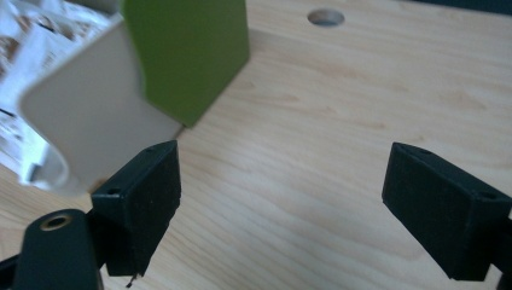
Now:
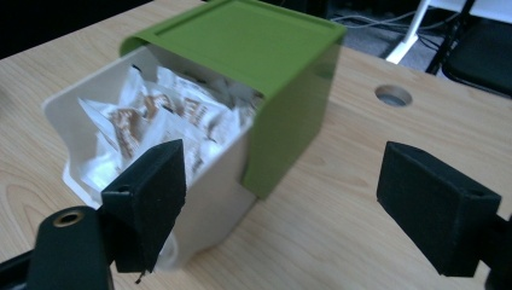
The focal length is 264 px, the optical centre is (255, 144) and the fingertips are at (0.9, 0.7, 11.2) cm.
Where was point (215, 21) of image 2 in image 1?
out of view
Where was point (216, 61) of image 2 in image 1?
out of view
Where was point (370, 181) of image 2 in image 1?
[300, 96]
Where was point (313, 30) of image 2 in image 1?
out of view
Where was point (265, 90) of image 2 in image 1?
out of view
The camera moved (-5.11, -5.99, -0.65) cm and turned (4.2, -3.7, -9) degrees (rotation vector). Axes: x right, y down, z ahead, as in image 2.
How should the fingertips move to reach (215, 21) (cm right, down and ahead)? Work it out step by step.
Same point in image 1: out of view, so can't triangulate
Estimated depth ≈ 24.2 cm
Right of the camera = (x - centre x) · depth / focal length = (215 - 255) · 24.2 / 264 = -3.7 cm
Down from the camera = (y - centre y) · depth / focal length = (21 - 144) · 24.2 / 264 = -11.3 cm
Offset = (right, down, depth) - fingertips = (-3.7, -11.3, 24.2) - (0.9, 0.7, 11.2) = (-4.6, -12.0, 13.0) cm
Would closing now pinch that exact spot? no
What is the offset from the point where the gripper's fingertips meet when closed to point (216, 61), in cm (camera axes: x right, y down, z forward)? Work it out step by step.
Same point in image 1: out of view, so can't triangulate
Estimated depth ≈ 19.4 cm
Right of the camera = (x - centre x) · depth / focal length = (216 - 255) · 19.4 / 264 = -2.9 cm
Down from the camera = (y - centre y) · depth / focal length = (61 - 144) · 19.4 / 264 = -6.1 cm
Offset = (right, down, depth) - fingertips = (-2.9, -6.1, 19.4) - (0.9, 0.7, 11.2) = (-3.8, -6.8, 8.2) cm
Would closing now pinch that exact spot? no
